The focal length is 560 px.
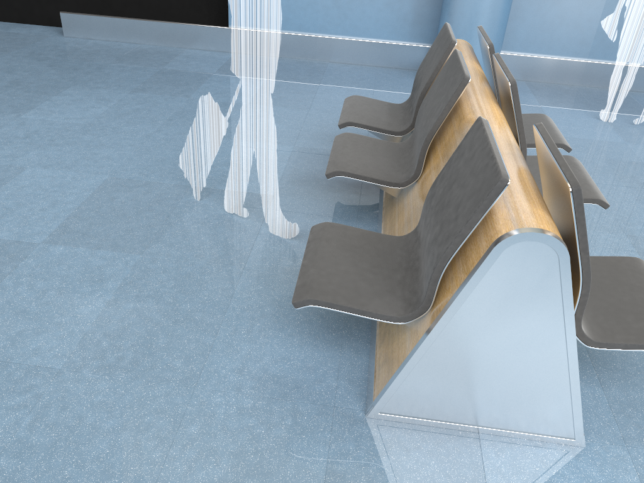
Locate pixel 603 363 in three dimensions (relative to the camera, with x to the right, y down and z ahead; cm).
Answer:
(111, 48, 220)

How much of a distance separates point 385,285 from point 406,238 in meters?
0.31

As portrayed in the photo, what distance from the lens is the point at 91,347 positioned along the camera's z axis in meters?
2.09

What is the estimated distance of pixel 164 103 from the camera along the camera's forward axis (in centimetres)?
437

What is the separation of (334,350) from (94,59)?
436 centimetres

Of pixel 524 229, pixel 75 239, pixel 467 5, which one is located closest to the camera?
pixel 524 229

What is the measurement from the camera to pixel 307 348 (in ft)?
7.10

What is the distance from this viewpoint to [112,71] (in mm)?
4985

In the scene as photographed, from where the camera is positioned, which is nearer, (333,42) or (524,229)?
(524,229)

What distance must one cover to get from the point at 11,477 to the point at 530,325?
1.58 m

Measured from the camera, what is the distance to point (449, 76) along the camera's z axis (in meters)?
2.53

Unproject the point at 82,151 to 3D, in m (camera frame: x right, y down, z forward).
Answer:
(-1.52, -0.57, 3.53)

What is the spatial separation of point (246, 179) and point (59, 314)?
3.50 ft

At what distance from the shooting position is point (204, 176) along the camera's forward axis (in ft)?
9.76

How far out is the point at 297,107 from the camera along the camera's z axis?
176 inches

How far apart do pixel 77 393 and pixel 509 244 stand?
1.49 metres

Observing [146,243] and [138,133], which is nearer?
[146,243]

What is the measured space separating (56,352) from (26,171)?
163 centimetres

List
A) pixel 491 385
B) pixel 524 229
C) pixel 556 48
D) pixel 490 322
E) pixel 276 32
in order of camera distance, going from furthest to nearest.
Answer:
1. pixel 556 48
2. pixel 276 32
3. pixel 491 385
4. pixel 490 322
5. pixel 524 229

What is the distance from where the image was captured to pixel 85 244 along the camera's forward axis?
2.66 m

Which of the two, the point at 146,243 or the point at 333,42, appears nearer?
the point at 146,243

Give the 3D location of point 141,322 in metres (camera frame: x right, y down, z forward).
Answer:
(-0.72, 0.32, 2.23)

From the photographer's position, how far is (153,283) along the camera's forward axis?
2.44 meters
